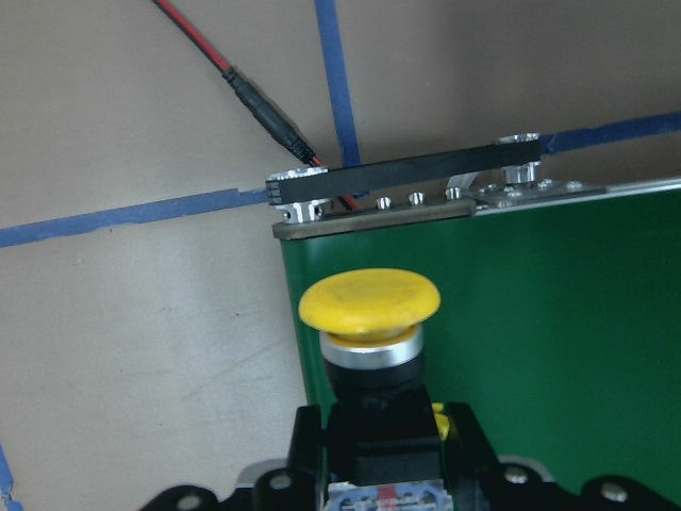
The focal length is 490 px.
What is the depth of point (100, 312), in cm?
27.8
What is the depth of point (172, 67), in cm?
25.1
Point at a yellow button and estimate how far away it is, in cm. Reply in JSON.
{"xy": [372, 303], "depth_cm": 13.1}
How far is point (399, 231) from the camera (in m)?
0.196
